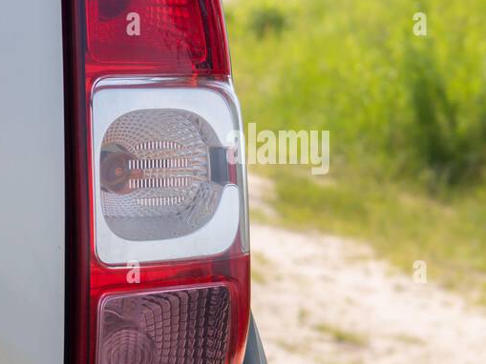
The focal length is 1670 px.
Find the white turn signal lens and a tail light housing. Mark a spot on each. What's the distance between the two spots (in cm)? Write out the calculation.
White turn signal lens: at (165, 171), depth ≈ 114.5 cm
Tail light housing: at (148, 164), depth ≈ 114.1 cm
Gap across the image ≈ 1.3 cm
Depth gap = 114.5 − 114.1 = 0.4 cm
Distance = √(gap across the image² + depth gap²) = √(1.3² + 0.4²) = 1.4 cm
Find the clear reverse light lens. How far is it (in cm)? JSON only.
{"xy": [160, 355], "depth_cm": 114.6}
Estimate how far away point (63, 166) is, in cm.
111.6
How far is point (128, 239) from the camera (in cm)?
113.1
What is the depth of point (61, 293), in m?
1.116
